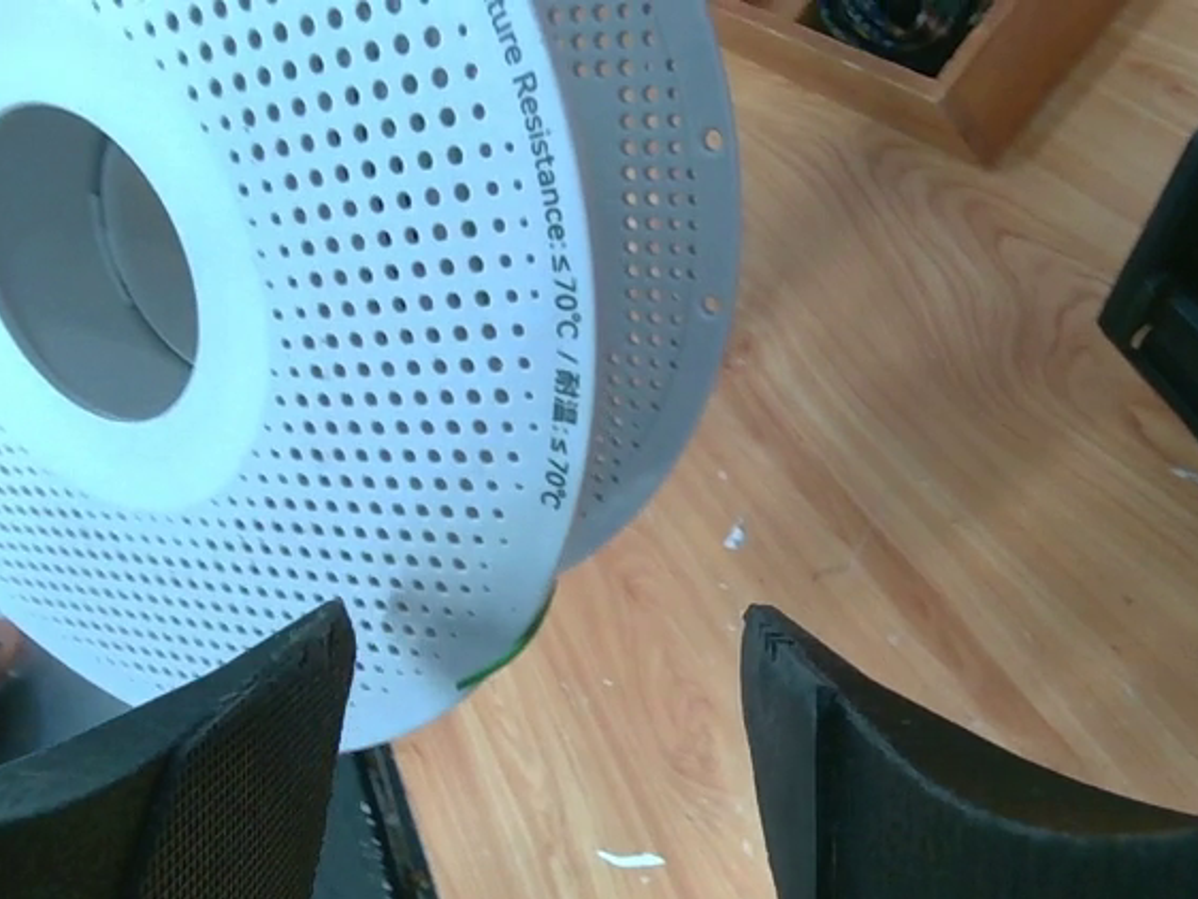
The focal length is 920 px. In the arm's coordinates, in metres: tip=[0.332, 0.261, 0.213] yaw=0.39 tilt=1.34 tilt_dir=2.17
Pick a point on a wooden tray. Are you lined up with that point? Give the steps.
Wooden tray: at (968, 107)
Going straight down, the gripper lands at: (549, 626)
Gap right in the image ~ 0.043 m
Gap up in the image ~ 0.212 m
Image right, in the arm's axes = (cos(yaw), sin(yaw)) = (cos(0.39), sin(0.39)) = (0.925, 0.380)
Image up, in the arm's axes = (-sin(yaw), cos(yaw)) = (-0.380, 0.925)
Move = gap right * image right + gap up * image up = 0.043 * (0.925, 0.380) + 0.212 * (-0.380, 0.925) = (-0.041, 0.212) m
Target = tip + move = (0.332, 0.261) + (-0.041, 0.212) = (0.291, 0.473) m
Distance to move = sqrt((-0.041)**2 + 0.212**2) = 0.216 m
Lined up (within 0.02 m)? 0.216 >= 0.02, so no
